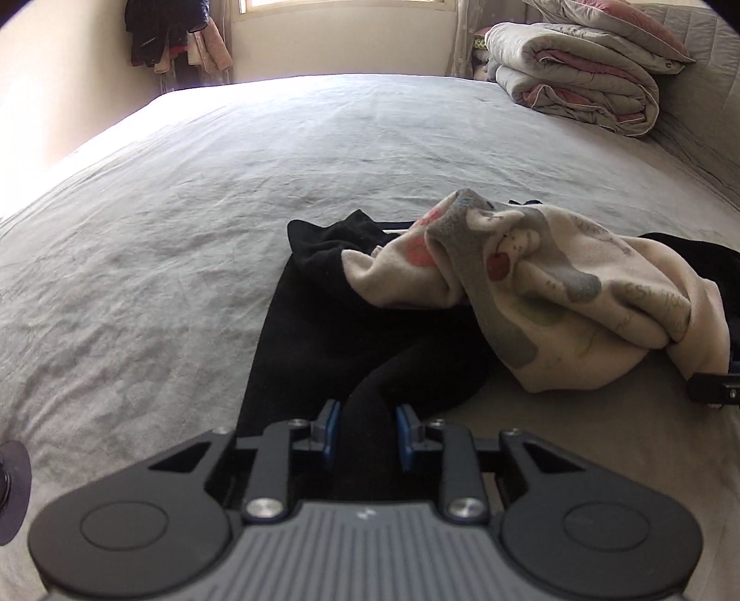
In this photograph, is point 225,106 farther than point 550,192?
Yes

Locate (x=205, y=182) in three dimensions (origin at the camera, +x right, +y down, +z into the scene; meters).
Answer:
(-0.201, -0.180, 0.376)

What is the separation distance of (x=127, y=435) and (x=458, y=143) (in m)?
0.538

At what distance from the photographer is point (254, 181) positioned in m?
0.365

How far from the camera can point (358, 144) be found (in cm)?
44.6

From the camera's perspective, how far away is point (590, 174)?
1.375 ft

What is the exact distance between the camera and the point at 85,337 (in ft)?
0.660

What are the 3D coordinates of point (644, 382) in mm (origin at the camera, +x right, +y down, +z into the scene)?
(187, 38, 173)

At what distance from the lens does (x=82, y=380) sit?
0.577ft

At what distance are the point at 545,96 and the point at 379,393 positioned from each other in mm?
1019

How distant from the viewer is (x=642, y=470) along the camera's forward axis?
13.4cm

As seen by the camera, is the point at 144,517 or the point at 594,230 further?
the point at 594,230

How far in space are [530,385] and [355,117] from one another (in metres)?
0.595

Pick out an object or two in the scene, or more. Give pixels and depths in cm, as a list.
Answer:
- black garment (323, 333): 19.1 cm
- folded quilt (577, 88): 68.3 cm
- grey bed (231, 184): 36.3 cm

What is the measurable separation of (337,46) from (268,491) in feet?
8.434

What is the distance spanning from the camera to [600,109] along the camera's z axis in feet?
2.267

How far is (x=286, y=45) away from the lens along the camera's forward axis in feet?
5.733

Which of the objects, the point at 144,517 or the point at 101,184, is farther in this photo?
the point at 101,184
